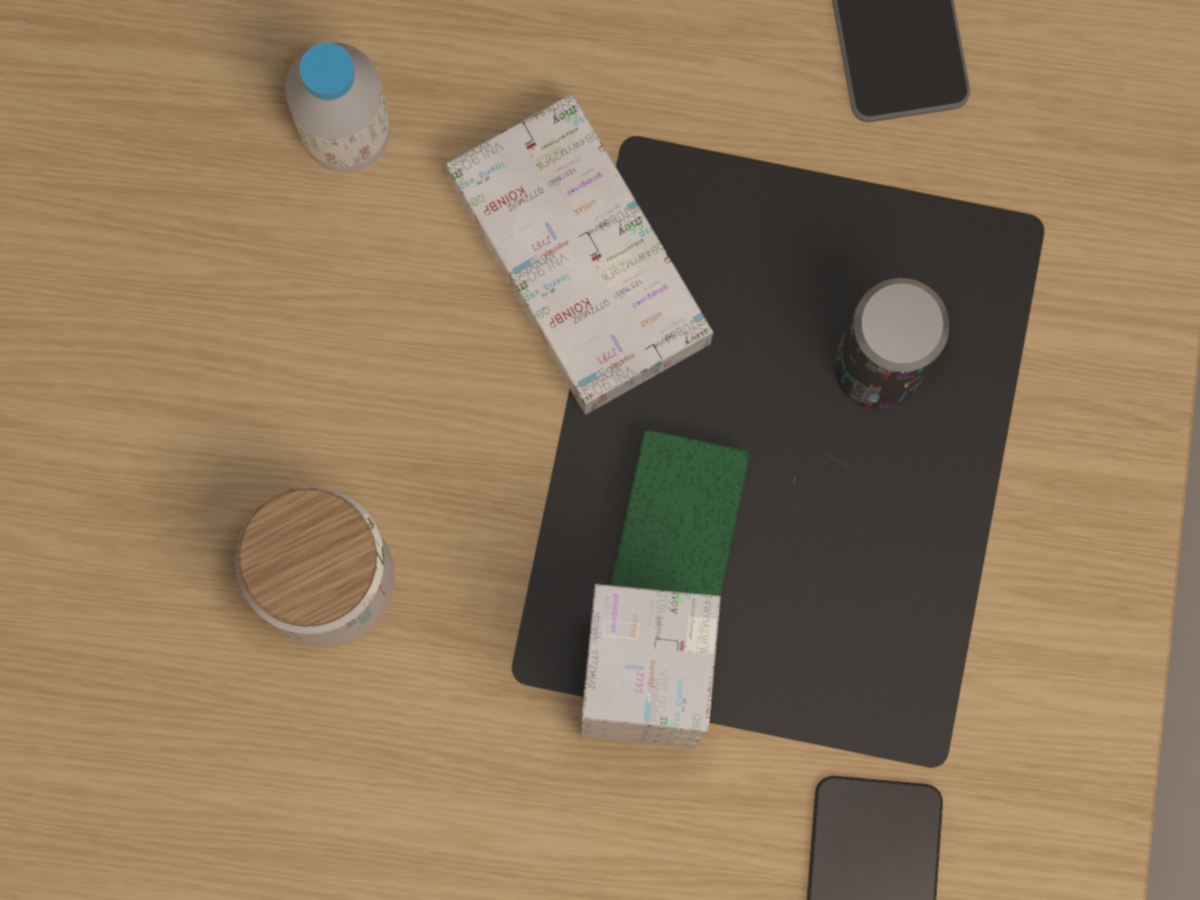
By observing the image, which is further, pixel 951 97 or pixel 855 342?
pixel 951 97

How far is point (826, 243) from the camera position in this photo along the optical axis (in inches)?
66.85

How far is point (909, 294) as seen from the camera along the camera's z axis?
5.107 ft

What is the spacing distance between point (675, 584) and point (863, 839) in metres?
0.185

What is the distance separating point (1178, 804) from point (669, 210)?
2.695ft

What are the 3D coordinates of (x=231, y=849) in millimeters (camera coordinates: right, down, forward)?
(-216, 234, 1642)

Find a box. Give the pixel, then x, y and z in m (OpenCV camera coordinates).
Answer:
(579, 253), at (-0.012, -0.116, 1.657)

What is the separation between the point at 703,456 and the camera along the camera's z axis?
1.644 m

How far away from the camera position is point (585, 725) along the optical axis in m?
1.522

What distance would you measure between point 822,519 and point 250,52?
45.0 centimetres

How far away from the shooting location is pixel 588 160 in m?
1.665

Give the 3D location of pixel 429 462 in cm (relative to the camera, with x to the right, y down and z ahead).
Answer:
(-10.2, 0.7, 167.7)

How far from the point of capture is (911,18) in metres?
1.712

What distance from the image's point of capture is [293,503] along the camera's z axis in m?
1.555

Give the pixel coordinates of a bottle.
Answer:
(338,107)

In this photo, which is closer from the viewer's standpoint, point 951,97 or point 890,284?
point 890,284

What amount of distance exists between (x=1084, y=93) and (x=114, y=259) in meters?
0.598

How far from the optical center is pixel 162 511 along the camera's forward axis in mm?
1672
